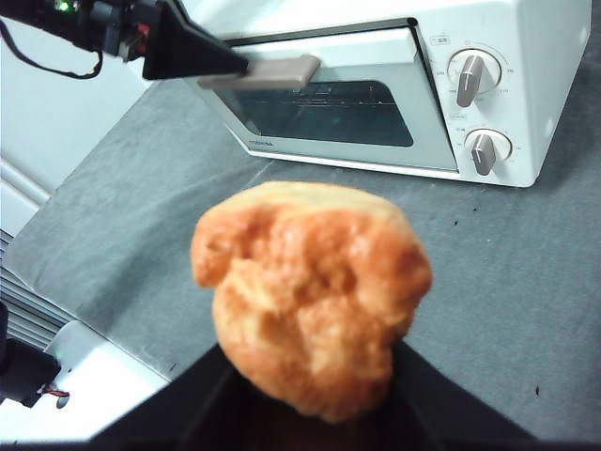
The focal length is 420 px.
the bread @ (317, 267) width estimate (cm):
4.8
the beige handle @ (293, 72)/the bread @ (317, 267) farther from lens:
beige handle
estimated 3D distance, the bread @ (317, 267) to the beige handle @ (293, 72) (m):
0.302
